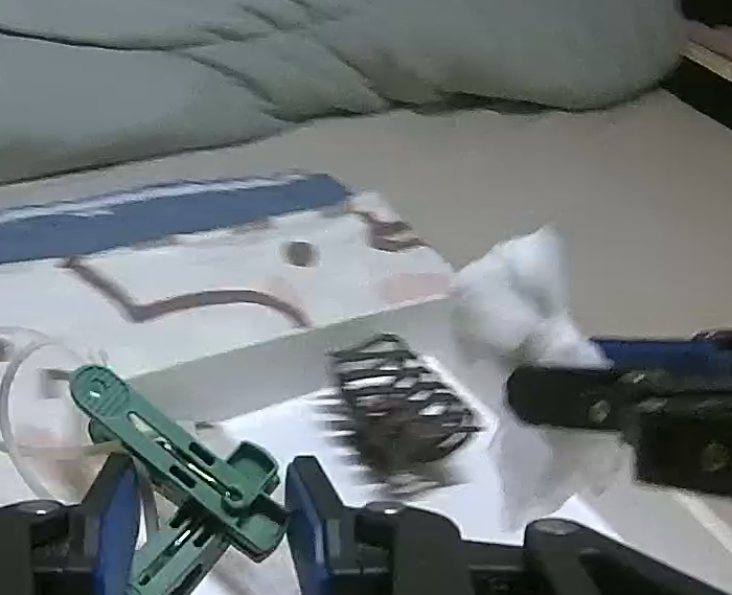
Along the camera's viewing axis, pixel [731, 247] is 86.0 centimetres out.
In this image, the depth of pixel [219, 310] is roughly 51.8 centimetres.
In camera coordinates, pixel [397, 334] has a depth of 51.0 centimetres.
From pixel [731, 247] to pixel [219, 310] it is 64.1 centimetres.
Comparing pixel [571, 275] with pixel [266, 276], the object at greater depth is pixel [571, 275].
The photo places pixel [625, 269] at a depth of 74.5 centimetres.
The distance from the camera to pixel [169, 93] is 69.5 centimetres.
